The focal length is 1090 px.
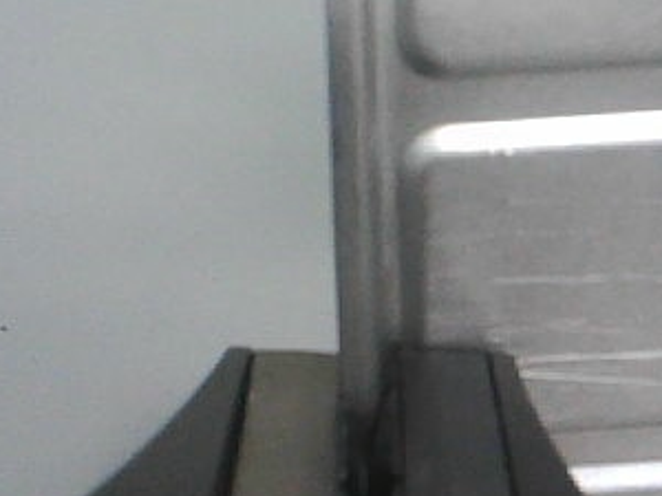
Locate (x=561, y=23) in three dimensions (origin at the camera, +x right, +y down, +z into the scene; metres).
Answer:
(0.022, -0.022, 0.105)

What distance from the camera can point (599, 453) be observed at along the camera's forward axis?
129 mm

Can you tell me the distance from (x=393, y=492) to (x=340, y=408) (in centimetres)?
1.5

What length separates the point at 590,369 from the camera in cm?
12.3

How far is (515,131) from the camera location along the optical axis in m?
0.109

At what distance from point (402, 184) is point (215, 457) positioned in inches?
1.35

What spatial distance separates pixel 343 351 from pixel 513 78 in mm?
32

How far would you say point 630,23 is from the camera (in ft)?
0.346

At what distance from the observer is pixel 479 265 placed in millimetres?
115

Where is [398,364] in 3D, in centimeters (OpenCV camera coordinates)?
(0.7, 1.2, 11.0)

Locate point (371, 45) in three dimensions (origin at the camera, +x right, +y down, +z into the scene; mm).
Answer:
(4, -19, 102)

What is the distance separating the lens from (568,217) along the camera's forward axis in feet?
0.372

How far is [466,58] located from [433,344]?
31 millimetres

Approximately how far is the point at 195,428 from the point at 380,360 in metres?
0.021

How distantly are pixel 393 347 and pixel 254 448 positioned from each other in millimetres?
21

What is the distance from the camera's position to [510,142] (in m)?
0.110

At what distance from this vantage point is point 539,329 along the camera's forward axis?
11.9 centimetres

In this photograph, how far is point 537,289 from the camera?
0.384 ft
